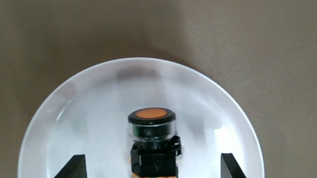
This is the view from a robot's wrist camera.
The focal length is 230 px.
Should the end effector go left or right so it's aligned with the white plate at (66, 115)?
Hmm, left.
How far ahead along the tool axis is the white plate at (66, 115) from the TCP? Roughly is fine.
Estimated 2 cm.
